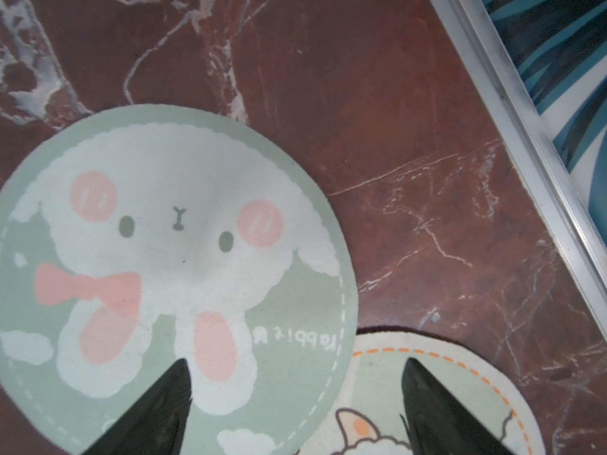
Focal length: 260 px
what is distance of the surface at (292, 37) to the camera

11.6 centimeters

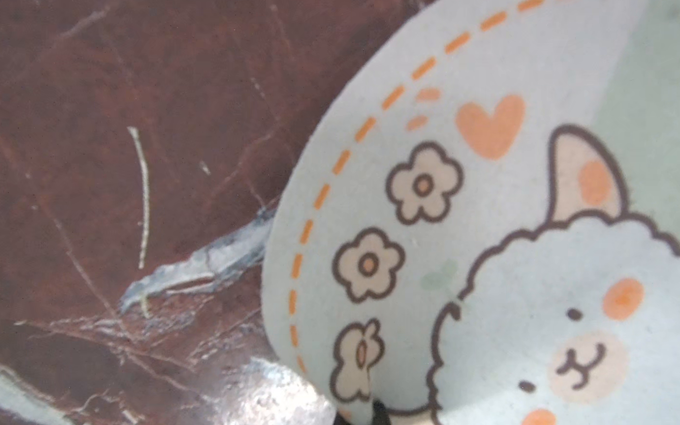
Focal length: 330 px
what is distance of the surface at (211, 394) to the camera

9.7 centimeters

